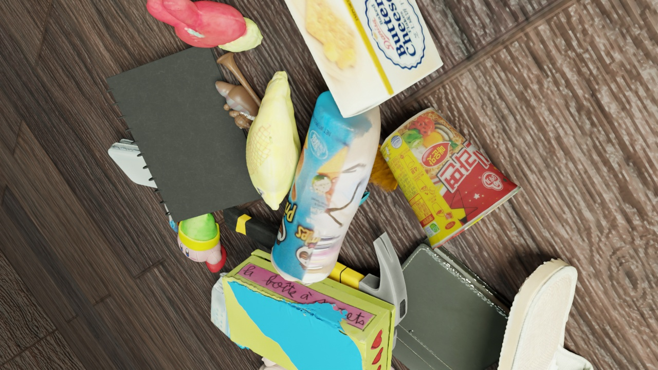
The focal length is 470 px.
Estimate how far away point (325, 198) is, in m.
0.474
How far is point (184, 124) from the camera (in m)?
0.675
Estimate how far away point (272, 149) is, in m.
0.508
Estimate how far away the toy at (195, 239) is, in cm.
83.1
